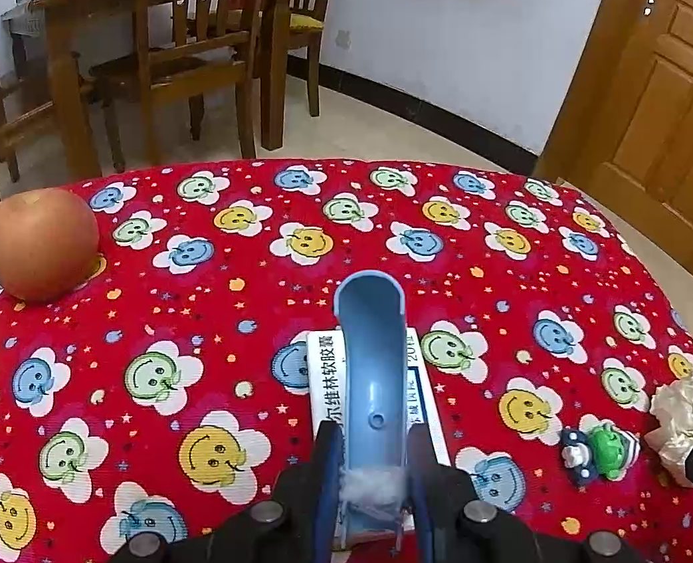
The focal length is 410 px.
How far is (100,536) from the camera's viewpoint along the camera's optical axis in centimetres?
11.7

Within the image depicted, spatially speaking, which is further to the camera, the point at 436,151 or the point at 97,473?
the point at 436,151

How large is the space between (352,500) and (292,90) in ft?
7.096

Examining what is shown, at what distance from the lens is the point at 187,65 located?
969mm

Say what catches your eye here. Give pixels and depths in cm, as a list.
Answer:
- blue shoehorn (371, 355): 11.7 cm

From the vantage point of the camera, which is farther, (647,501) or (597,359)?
(597,359)

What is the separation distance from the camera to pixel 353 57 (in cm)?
183.9

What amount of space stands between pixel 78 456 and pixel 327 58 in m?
2.205

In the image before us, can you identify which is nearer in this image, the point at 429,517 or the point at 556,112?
the point at 429,517

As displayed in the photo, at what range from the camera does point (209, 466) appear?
0.483 feet

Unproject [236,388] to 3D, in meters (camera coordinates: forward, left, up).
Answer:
(0.175, 0.050, -0.047)

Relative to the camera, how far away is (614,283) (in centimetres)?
26.3

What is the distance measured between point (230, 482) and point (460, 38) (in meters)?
1.775

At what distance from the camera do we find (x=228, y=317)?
0.668 ft

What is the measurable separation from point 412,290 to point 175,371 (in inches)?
5.27

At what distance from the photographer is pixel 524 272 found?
255 mm

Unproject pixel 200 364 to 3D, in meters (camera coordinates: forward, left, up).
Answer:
(0.182, 0.069, -0.038)

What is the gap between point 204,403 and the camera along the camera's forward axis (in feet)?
0.550
